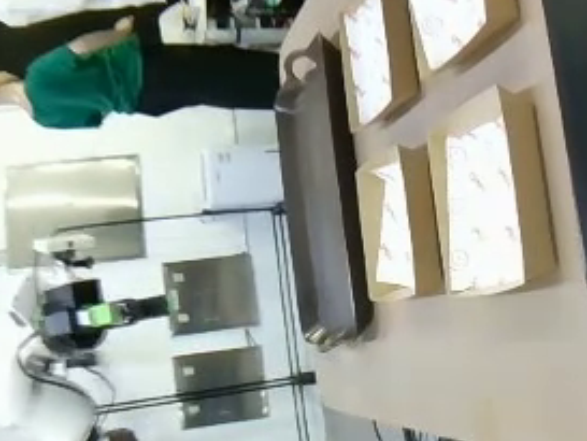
Behind the point at 390,188, at a greater camera distance, sits the point at 132,24, by 199.7 centimeters.
The distance from the camera to the point at 269,59 is 300.0 centimeters.
Measured from the camera, the point at 375,257 is 89.7 centimeters away.
